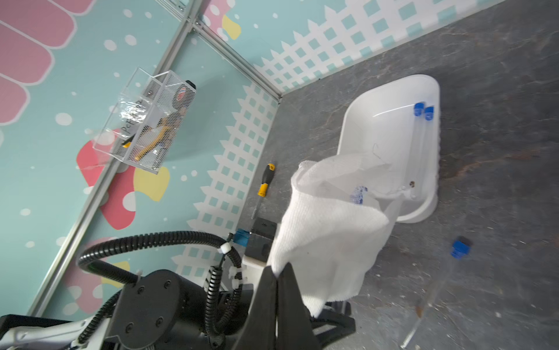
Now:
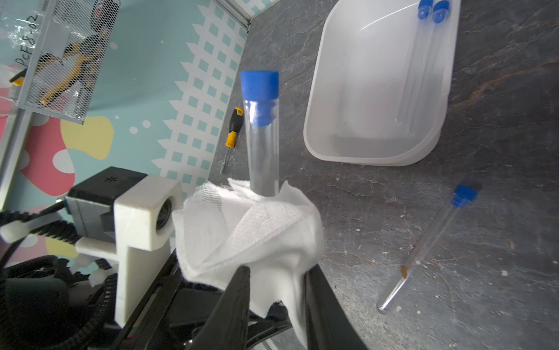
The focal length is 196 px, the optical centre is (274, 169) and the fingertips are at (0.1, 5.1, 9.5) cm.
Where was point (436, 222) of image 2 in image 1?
[442, 271]
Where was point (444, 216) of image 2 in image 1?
[447, 265]
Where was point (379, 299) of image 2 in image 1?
[400, 338]
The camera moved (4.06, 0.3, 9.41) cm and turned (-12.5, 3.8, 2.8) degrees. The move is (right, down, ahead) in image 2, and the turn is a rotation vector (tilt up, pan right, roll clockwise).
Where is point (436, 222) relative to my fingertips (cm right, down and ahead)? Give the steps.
Same point in image 1: (442, 271)
Lens distortion: small
Without the rotation = (442, 271) rotated by (12.5, -3.8, -2.8) degrees = (412, 211)
Shift in x = 412 − 436 = -24 px
Pixels from centre = 412 − 274 = 138 px
Depth = (focal length × move right − pixels from centre × move ahead) ÷ shift = (196 × 4.06 − 138 × 9.41) ÷ (-24) = (795.76 − 1298.58) ÷ (-24) = -502.82 ÷ (-24) = 21.0 cm
Right of the camera ≈ 17.4 cm
Down from the camera ≈ 5.3 cm
Offset = (right, down, depth) − fingertips = (17.4, 5.3, 21.0) − (0.1, 5.1, 9.5) = (17.3, 0.2, 11.5) cm
Between the fingers? no
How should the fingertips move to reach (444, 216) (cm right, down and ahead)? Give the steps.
Same point in image 1: (447, 265)
Lens distortion: small
Without the rotation = (447, 265) rotated by (12.5, -3.8, -2.8) degrees = (417, 206)
Shift in x = 417 − 444 = -27 px
Pixels from centre = 417 − 274 = 143 px
Depth = (focal length × move right − pixels from centre × move ahead) ÷ shift = (196 × 4.06 − 143 × 9.41) ÷ (-27) = (795.76 − 1345.63) ÷ (-27) = -549.87 ÷ (-27) = 20.4 cm
Right of the camera ≈ 17.8 cm
Down from the camera ≈ 4.6 cm
Offset = (right, down, depth) − fingertips = (17.8, 4.6, 20.4) − (0.1, 5.1, 9.5) = (17.7, -0.5, 10.9) cm
Between the fingers? no
